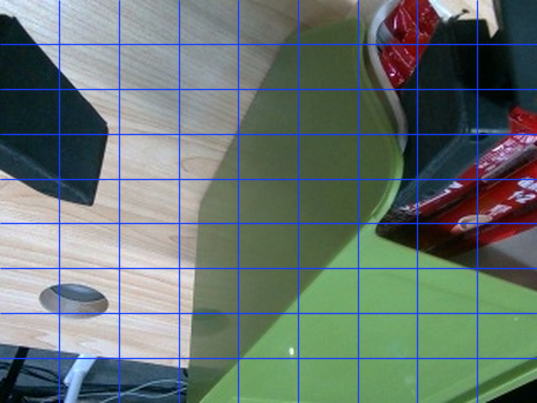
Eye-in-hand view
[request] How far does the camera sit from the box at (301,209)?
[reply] About 4.3 inches.
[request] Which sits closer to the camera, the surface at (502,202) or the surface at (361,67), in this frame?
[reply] The surface at (361,67).
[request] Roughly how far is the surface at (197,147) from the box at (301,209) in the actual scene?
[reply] Estimated: 4.7 inches.
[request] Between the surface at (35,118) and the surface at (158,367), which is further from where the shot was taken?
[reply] the surface at (158,367)
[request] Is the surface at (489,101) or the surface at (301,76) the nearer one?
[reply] The surface at (489,101) is nearer.
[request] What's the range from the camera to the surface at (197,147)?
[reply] Approximately 8.4 inches.
